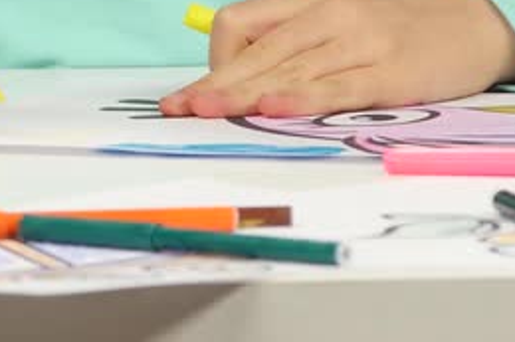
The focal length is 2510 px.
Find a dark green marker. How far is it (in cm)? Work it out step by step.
Location: (179, 240)
Edge pixels: (20, 228), (345, 252)
Span in pixels = sqrt((345 - 20)^2 + (252 - 228)^2) = 326 px
Real span ≈ 10.1 cm
Depth = focal length * real span / span in pixels = 2510 * 10.1 / 326 = 77.8 cm
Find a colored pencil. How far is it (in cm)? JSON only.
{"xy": [10, 224], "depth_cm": 79.5}
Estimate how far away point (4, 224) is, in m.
0.795
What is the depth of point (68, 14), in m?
1.336
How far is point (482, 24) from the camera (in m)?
1.149
